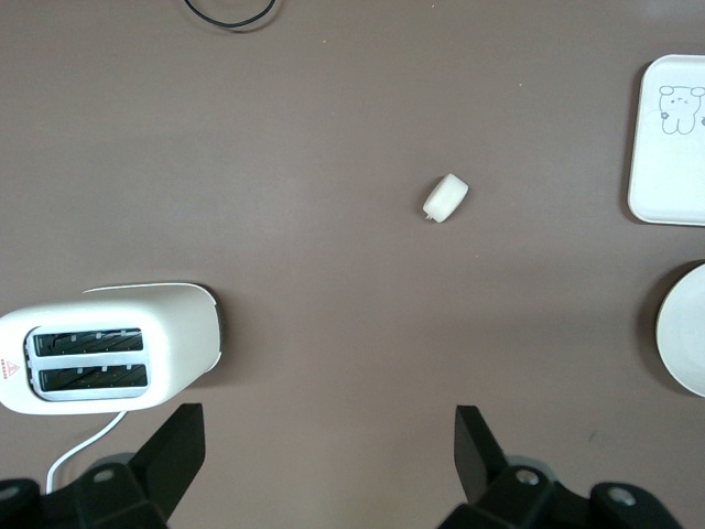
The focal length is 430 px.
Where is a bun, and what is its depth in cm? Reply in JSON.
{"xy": [445, 200], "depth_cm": 56.5}
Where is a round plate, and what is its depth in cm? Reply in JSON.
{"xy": [685, 345], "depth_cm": 59.7}
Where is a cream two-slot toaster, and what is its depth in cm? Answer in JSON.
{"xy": [106, 358], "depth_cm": 50.2}
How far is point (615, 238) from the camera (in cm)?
59.3
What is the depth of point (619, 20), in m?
0.57
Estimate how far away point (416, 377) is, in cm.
62.2
